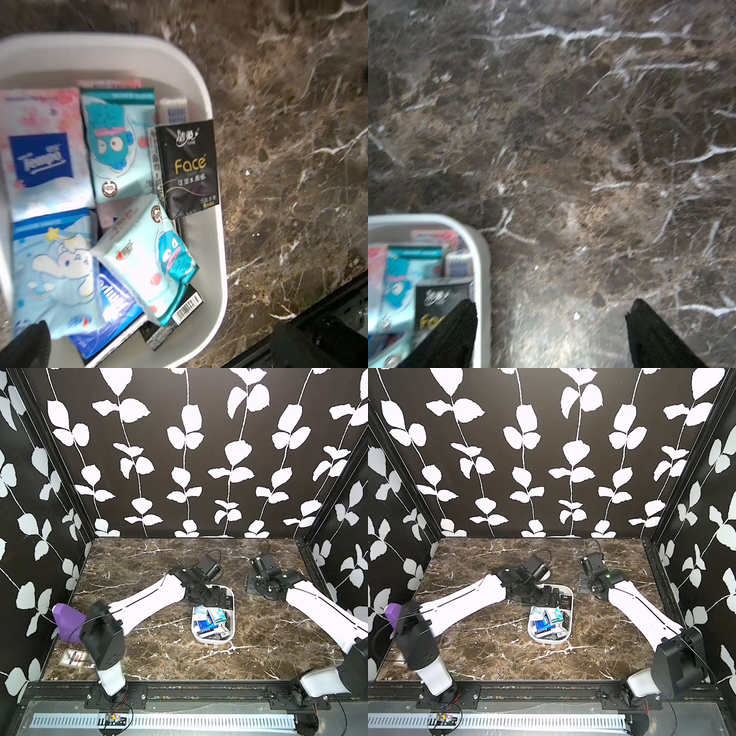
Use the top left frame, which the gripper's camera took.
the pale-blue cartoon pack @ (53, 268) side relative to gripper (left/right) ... Left
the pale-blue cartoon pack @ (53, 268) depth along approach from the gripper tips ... 5.0 cm
